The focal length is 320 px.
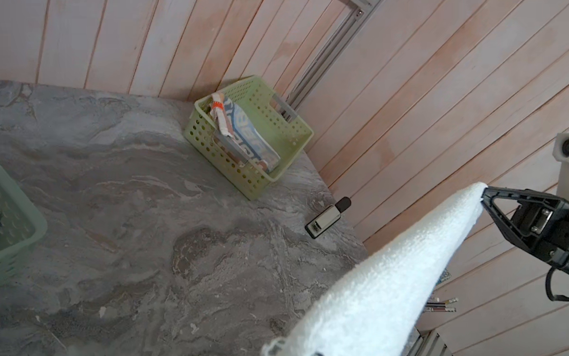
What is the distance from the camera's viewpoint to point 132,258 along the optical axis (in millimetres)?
467

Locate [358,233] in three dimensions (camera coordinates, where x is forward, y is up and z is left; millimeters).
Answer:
(930, -154, -222)

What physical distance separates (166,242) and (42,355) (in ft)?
0.64

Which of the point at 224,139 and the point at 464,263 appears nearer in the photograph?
the point at 224,139

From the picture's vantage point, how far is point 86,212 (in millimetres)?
471

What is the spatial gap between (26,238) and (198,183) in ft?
0.96

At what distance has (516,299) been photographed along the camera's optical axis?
0.70 m

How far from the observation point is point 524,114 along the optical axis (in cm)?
66.4

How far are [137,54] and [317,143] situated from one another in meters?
0.54

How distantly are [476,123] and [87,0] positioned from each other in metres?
0.78

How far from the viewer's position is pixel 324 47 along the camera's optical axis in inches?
35.86

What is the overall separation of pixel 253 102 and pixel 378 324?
0.79m

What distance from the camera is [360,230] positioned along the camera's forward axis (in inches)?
36.52

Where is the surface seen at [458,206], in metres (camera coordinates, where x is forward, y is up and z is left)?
(0.226, -0.020, -0.128)

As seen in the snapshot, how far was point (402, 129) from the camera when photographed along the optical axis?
827 mm

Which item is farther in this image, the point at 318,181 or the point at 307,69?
the point at 307,69

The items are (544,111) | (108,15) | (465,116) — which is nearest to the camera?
(108,15)

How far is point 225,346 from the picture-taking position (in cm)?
46.8

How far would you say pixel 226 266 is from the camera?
552 millimetres

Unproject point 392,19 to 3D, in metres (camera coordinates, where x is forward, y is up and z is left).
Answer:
(0.814, 0.378, -0.277)

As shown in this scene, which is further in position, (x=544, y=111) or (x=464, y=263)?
(x=464, y=263)

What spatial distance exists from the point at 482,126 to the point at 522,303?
392 millimetres

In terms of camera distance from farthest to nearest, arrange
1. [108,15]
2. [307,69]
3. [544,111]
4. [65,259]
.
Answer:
1. [307,69]
2. [544,111]
3. [108,15]
4. [65,259]
